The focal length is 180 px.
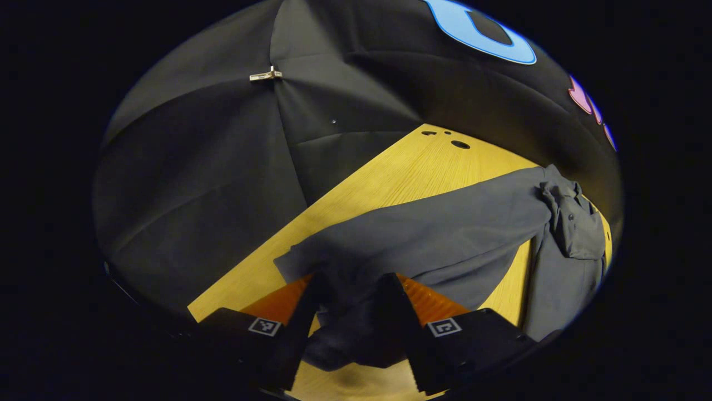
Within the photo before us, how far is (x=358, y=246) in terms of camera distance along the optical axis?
6.79 inches

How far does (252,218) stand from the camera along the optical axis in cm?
51.0

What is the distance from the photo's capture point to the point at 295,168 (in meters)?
0.564

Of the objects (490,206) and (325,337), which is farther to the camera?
(490,206)

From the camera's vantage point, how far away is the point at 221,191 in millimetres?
401

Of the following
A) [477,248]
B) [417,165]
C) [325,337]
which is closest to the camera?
[325,337]

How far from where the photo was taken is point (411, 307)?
0.086 meters

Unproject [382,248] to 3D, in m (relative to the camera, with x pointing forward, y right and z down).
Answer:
(0.171, 0.027, 0.049)

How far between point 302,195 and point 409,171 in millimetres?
442

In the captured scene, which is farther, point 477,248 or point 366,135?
point 366,135

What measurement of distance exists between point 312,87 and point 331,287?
0.571 metres

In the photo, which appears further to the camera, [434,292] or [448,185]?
[448,185]

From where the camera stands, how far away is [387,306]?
11.1 centimetres

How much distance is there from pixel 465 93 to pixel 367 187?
1.419 ft

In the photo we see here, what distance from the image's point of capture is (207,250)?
1.332 feet

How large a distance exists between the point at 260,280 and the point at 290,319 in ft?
0.321

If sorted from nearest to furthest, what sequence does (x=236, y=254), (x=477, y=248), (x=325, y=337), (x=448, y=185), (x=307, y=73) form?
1. (x=325, y=337)
2. (x=477, y=248)
3. (x=448, y=185)
4. (x=307, y=73)
5. (x=236, y=254)

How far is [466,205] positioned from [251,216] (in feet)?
1.873

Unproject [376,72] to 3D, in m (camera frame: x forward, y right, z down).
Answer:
(0.401, 0.064, -0.460)

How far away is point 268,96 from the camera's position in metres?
0.382

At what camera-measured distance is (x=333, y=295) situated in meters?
0.134

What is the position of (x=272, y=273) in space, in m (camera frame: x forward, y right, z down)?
(0.155, -0.085, 0.079)

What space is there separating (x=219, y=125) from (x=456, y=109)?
0.669 metres
